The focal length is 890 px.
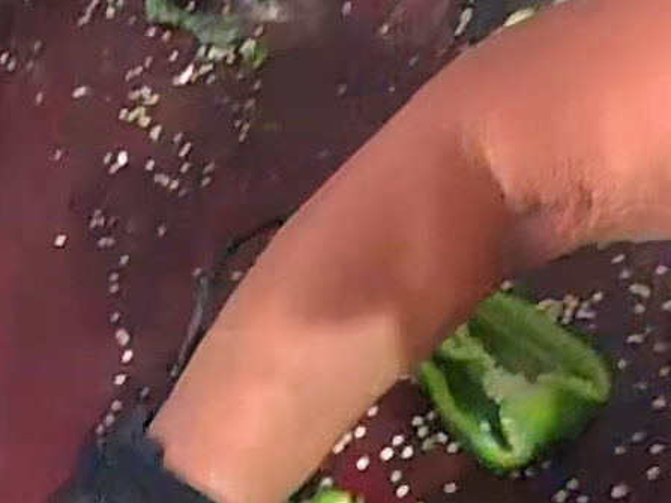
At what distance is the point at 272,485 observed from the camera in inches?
10.73

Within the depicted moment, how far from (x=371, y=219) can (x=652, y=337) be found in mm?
218

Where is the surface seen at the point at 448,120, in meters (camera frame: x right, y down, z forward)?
(0.035, -0.041, 0.298)

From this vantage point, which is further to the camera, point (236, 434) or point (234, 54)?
point (234, 54)

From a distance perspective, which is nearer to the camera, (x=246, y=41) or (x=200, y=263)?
(x=200, y=263)

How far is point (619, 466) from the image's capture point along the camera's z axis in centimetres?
40.0

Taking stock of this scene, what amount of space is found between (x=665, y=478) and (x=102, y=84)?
400mm

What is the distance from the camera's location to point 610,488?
1.289ft

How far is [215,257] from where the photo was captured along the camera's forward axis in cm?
48.6

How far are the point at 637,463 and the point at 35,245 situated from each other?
1.057 feet

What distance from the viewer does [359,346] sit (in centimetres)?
28.5

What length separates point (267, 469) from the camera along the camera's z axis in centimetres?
27.1

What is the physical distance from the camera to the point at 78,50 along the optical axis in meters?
0.60

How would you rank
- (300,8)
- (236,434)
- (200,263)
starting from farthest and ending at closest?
(300,8) → (200,263) → (236,434)

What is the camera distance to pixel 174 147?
544 millimetres

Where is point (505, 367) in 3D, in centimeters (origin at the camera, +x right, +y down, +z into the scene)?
(7.4, 5.2, 40.9)

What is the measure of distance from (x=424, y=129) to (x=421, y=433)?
6.51 inches

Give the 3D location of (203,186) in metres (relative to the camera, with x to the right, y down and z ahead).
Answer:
(-0.078, -0.038, 0.521)

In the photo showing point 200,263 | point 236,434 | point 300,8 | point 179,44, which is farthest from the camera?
point 300,8

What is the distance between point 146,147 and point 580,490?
31.4 cm

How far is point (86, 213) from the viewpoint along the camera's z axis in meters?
0.50

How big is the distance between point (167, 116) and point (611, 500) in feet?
1.13

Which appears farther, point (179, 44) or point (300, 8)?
point (300, 8)
